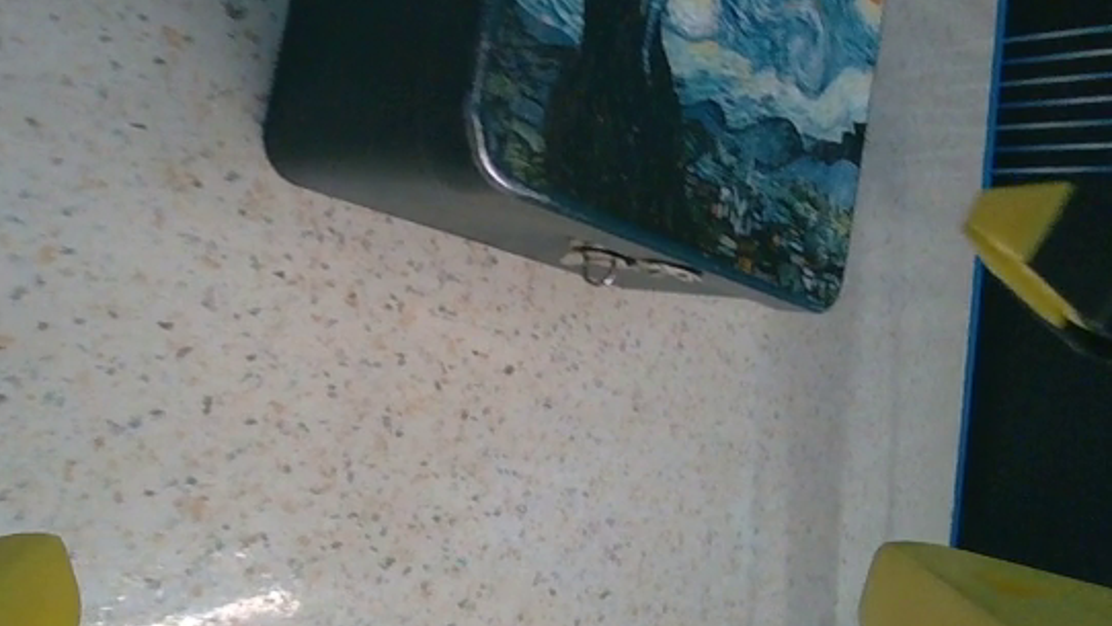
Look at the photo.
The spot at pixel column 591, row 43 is 7 centimetres above the counter.
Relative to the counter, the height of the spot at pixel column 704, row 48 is 8 centimetres.
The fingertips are 11 centimetres off the counter.
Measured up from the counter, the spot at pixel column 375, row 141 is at 5 centimetres.
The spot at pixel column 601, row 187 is 7 centimetres above the counter.
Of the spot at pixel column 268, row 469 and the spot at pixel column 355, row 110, the spot at pixel column 268, row 469 is lower.
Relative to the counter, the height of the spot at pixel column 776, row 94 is 7 centimetres.
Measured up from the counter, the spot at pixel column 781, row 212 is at 7 centimetres.
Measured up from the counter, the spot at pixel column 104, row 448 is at 0 centimetres.
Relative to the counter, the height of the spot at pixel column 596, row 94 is 7 centimetres.
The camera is 17 centimetres above the counter.
